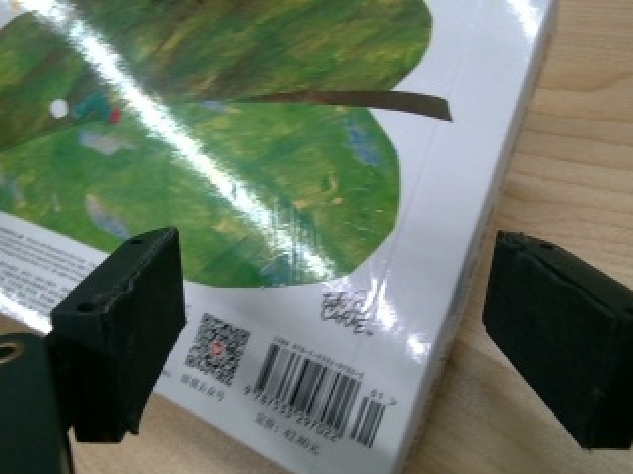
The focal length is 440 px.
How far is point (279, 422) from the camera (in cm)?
10.4
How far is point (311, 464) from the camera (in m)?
0.100
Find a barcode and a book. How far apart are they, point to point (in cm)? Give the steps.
Barcode: pixel (299, 382), depth: about 10.5 cm
Book: pixel (293, 128), depth: about 12.1 cm
Gap in the image plane: about 6.5 cm
Depth gap = 12.1 - 10.5 = 1.6 cm
Distance = sqrt(gap in the image plane^2 + depth gap^2) = sqrt(6.5^2 + 1.6^2) = 6.7 cm
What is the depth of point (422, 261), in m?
0.102
